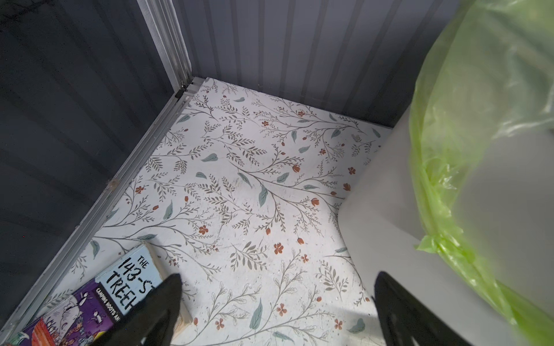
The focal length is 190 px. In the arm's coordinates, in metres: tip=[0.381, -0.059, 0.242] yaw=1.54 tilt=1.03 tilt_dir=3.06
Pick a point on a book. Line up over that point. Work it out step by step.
Book: at (128, 279)
Where the gripper would land: (261, 298)
Gap right in the image ≈ -0.182 m
Gap up in the image ≈ 0.020 m
Image right, in the arm's axes = (cos(yaw), sin(yaw)) = (cos(1.54), sin(1.54)) = (0.031, 1.000)
Image up, in the arm's axes = (-sin(yaw), cos(yaw)) = (-1.000, 0.031)
Move = gap right × image right + gap up × image up = -0.182 × (0.031, 1.000) + 0.020 × (-1.000, 0.031) = (-0.026, -0.181) m
Goal = tip + move = (0.381, -0.059) + (-0.026, -0.181) = (0.355, -0.240) m
Length of the move = √((-0.026)² + (-0.181)²) = 0.183 m
Lined up before moving (within 0.02 m)? 0.183 ≥ 0.02, so no
